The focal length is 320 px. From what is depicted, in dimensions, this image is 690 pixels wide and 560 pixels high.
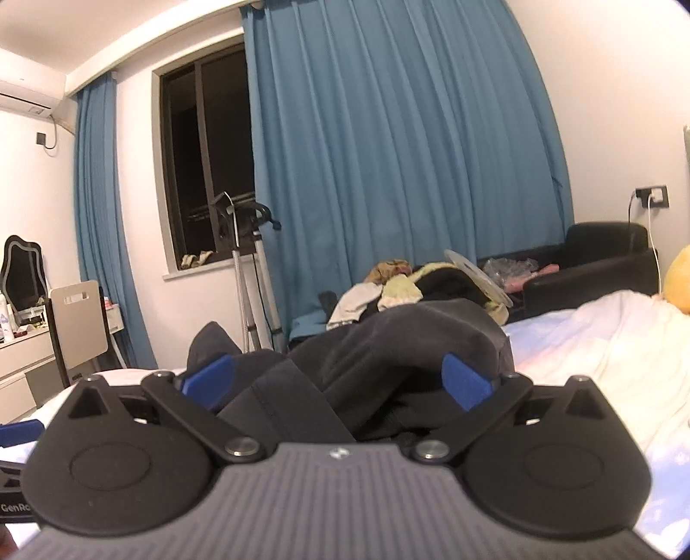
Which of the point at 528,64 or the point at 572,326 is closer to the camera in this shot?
the point at 572,326

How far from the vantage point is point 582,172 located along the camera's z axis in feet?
4.220

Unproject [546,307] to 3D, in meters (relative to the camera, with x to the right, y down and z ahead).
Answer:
(0.662, 0.093, 0.876)

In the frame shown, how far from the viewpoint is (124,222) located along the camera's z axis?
5.627ft

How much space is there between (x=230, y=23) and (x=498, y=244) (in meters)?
2.100

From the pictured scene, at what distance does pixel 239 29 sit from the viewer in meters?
1.473

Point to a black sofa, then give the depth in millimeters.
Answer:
(595, 263), 861 millimeters

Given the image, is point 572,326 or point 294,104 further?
point 294,104

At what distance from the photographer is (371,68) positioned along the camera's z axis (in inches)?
55.72

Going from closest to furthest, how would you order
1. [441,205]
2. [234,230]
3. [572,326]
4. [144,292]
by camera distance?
[572,326], [234,230], [441,205], [144,292]

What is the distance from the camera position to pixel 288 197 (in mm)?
1556

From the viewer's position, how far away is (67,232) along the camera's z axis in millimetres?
1565

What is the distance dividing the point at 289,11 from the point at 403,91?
87.6cm

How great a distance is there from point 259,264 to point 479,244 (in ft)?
3.570

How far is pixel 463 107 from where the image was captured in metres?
1.415

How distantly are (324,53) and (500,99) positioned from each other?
0.988m

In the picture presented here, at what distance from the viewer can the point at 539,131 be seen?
1.400 m

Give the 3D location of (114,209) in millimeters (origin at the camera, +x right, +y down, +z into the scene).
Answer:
(-1434, -443, 1646)
